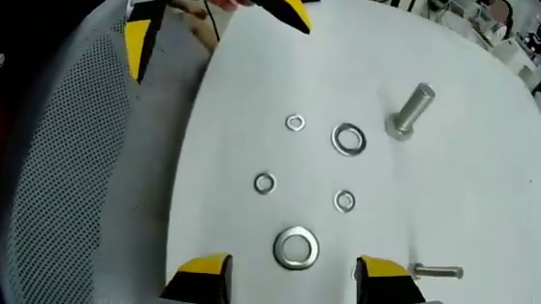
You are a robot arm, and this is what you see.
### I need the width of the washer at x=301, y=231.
1.4 inches

